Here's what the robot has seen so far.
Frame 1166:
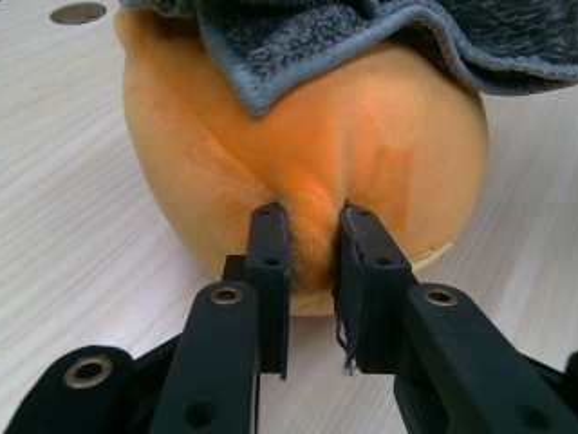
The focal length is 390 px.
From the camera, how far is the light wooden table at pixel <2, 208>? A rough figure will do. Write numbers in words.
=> One hundred ninety-six millimetres
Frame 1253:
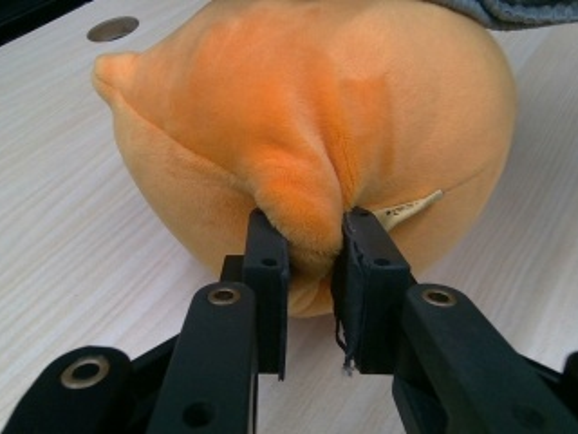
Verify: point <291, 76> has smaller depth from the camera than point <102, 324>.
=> Yes
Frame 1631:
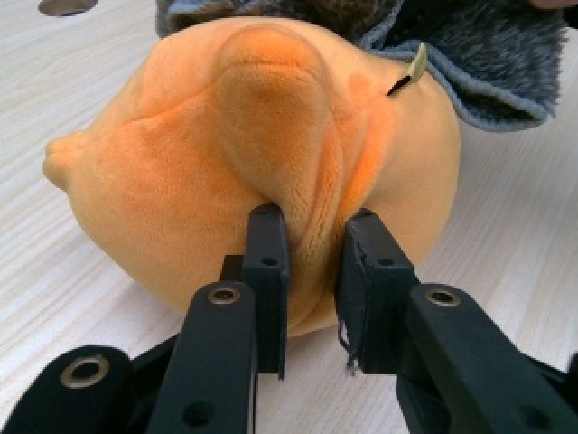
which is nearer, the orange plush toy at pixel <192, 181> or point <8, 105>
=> The orange plush toy at pixel <192, 181>
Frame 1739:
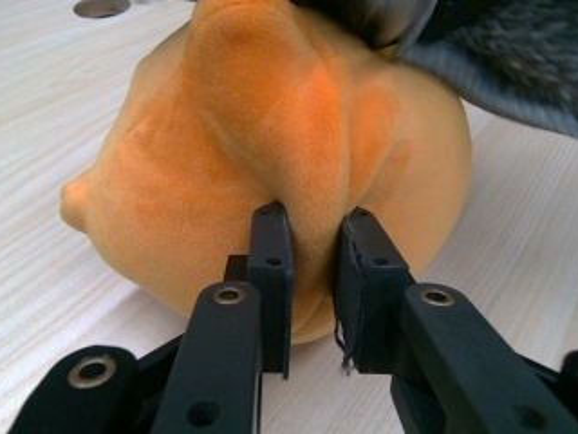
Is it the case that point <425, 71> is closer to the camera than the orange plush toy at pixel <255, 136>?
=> No
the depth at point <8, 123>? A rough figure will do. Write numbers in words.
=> Two hundred thirty-six millimetres
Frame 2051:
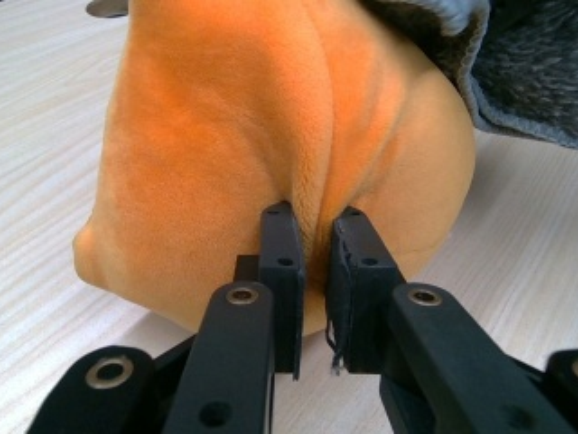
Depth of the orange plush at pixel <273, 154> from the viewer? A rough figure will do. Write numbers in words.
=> Ninety-six millimetres
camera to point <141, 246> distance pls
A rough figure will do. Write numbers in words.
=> One hundred five millimetres
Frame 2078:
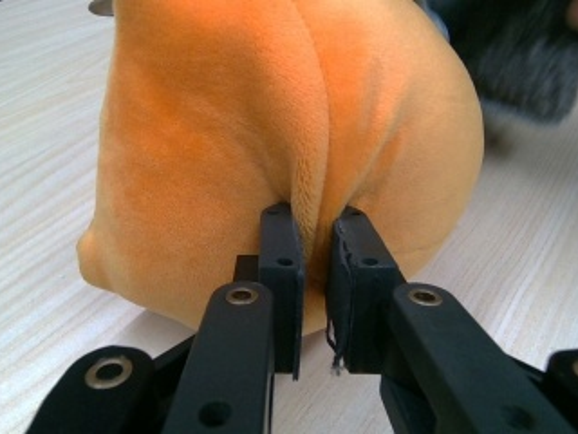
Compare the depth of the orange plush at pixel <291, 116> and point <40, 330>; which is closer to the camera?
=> The orange plush at pixel <291, 116>
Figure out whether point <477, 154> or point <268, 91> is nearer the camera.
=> Point <268, 91>
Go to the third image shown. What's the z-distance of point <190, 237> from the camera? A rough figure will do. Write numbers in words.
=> One hundred five millimetres
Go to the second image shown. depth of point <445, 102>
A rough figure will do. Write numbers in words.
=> One hundred seventeen millimetres
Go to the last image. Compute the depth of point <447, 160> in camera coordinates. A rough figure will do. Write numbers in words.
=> One hundred fourteen millimetres
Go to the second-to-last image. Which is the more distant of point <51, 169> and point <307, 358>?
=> Point <51, 169>
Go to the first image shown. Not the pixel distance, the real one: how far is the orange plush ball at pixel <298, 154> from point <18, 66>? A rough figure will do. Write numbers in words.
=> Three hundred two millimetres
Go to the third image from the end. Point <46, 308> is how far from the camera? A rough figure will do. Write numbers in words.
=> One hundred sixty-one millimetres
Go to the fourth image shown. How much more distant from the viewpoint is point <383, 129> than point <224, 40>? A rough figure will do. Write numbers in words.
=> Thirty-six millimetres
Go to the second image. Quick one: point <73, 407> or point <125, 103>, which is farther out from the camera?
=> Point <125, 103>
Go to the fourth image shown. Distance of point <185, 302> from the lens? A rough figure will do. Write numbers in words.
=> One hundred thirteen millimetres
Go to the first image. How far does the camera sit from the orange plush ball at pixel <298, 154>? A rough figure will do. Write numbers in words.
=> Ninety-three millimetres
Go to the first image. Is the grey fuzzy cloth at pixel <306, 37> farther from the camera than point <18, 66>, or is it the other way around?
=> Point <18, 66>
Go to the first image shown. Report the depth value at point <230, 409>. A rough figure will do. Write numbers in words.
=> Forty-eight millimetres
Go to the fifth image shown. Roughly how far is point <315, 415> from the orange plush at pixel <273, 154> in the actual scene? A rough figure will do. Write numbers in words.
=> Ninety-seven millimetres
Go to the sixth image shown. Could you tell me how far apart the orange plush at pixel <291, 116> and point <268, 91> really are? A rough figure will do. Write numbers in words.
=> Eight millimetres
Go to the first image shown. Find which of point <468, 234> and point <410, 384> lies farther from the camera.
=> Point <468, 234>
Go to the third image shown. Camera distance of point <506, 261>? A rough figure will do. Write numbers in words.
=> One hundred ninety-two millimetres
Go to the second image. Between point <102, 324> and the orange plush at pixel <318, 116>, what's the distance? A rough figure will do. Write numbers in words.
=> One hundred thirty-one millimetres
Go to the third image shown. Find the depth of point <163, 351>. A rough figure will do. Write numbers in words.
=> Sixty-nine millimetres
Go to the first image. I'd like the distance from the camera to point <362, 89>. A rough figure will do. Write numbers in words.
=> One hundred twelve millimetres
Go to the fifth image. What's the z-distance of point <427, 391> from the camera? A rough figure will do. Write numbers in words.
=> Fifty-eight millimetres
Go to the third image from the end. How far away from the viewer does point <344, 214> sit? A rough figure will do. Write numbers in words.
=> Ninety-nine millimetres
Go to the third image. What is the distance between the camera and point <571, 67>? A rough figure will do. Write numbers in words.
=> Three hundred nine millimetres
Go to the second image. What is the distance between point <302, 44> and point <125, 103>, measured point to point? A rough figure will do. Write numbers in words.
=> Fifty-three millimetres
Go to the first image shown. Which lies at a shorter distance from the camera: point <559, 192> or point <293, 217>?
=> Point <293, 217>
